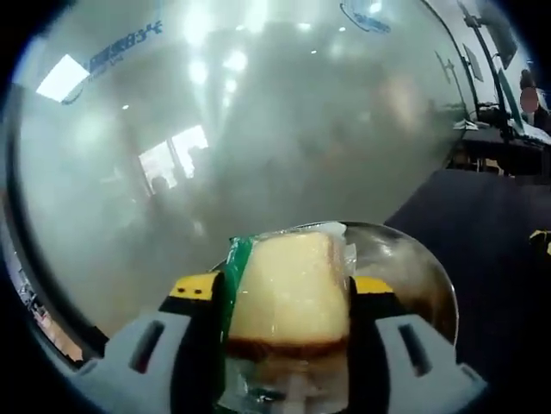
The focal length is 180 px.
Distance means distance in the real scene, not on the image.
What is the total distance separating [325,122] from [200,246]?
0.923 feet

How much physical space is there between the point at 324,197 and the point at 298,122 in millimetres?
134

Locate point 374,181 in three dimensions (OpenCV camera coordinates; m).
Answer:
(0.206, -0.040, 0.358)

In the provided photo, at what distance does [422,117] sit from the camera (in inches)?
16.41

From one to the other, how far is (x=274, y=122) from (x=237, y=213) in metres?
0.144

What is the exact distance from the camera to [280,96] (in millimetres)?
244

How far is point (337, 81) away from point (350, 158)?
0.492ft

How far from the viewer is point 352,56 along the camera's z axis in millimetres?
277

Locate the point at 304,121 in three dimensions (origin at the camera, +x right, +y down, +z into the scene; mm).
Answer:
(38, -124, 267)

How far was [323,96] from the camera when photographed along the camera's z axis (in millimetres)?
270

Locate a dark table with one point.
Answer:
[491, 224]

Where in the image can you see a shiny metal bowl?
(413, 267)

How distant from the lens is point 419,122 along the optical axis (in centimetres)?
41.2

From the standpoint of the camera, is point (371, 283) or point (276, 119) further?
point (276, 119)

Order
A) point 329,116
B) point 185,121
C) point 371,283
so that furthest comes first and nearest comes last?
point 329,116 > point 185,121 > point 371,283

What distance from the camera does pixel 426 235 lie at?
0.923 ft

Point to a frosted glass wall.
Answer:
(258,129)

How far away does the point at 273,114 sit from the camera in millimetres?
247

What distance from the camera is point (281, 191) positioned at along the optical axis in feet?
0.909

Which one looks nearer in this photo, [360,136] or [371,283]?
[371,283]
